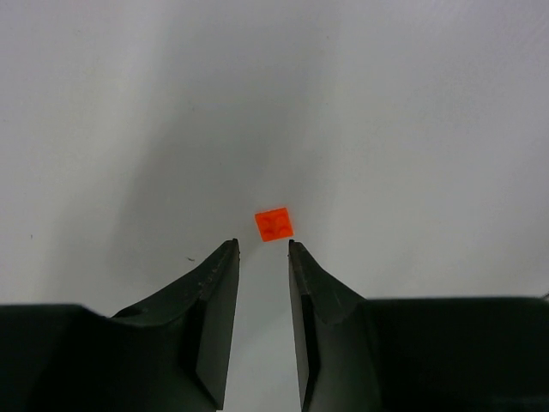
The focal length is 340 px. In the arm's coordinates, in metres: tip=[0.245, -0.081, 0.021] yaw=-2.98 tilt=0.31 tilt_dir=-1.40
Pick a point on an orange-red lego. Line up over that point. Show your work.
Orange-red lego: pixel (273, 222)
Where the gripper would land: (263, 223)
Gap right in the picture ≈ 0.004 m
Gap up in the picture ≈ -0.001 m
Picture right, in the arm's axes = (cos(yaw), sin(yaw)) = (cos(-2.98), sin(-2.98)) = (-0.987, -0.161)
Picture up, in the arm's axes = (-sin(yaw), cos(yaw)) = (0.161, -0.987)
Move = gap right × picture right + gap up × picture up = 0.004 × (-0.987, -0.161) + (-0.001) × (0.161, -0.987) = (-0.004, 0.000) m
Goal = tip + move = (0.245, -0.081) + (-0.004, 0.000) = (0.241, -0.081) m
Distance to move = √((-0.004)² + 0.000²) = 0.004 m
Lined up before moving (within 0.02 m)? 0.004 < 0.02, so yes
